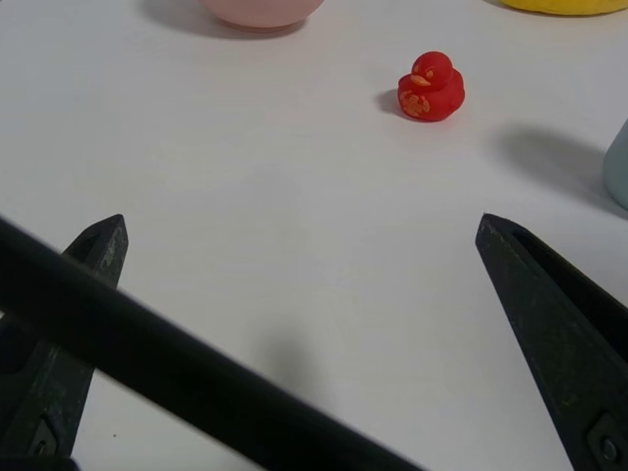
the surface at (309, 289) camera distance (millimeters): 225
depth reading for the surface at (539, 254) (millimeters): 110
camera range to the surface at (589, 4) (millimeters): 519
